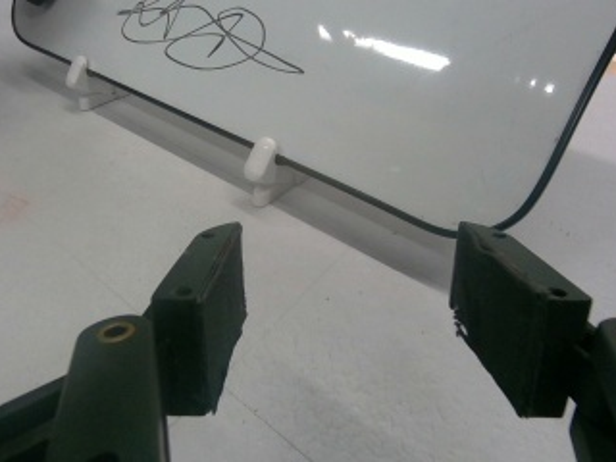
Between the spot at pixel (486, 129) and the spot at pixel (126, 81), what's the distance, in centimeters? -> approximately 21.6 cm
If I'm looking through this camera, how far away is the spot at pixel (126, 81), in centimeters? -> approximately 26.3 cm
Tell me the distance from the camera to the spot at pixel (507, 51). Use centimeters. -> approximately 16.2 cm
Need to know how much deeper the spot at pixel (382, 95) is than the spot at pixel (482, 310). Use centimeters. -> approximately 9.7 cm
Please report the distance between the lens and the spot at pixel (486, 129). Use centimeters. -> approximately 16.5 cm
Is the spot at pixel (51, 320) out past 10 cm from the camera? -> yes
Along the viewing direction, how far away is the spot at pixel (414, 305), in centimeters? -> approximately 17.9 cm
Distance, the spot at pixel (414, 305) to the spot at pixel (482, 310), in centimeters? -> approximately 9.3 cm
